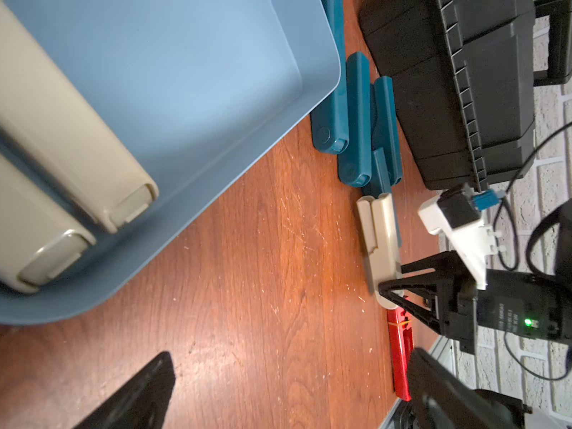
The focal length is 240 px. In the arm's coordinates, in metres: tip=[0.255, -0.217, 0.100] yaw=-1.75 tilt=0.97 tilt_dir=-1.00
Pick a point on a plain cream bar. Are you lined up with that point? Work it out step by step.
Plain cream bar: at (42, 95)
Where the gripper would land, going straight down: (193, 313)
Error right in the image: about -0.077 m
Error up in the image: about 0.090 m
Image right, in the arm's axes = (cos(yaw), sin(yaw)) = (cos(-1.75), sin(-1.75)) = (-0.178, -0.984)
Image up, in the arm's axes = (-sin(yaw), cos(yaw)) = (0.984, -0.178)
Move = error right * image right + error up * image up = -0.077 * (-0.178, -0.984) + 0.090 * (0.984, -0.178) = (0.102, 0.060) m
Target = tip + move = (0.255, -0.217) + (0.102, 0.060) = (0.357, -0.157) m
Length of the move = sqrt(0.102^2 + 0.060^2) = 0.118 m
Lined up (within 0.02 m)? 0.118 >= 0.02, so no
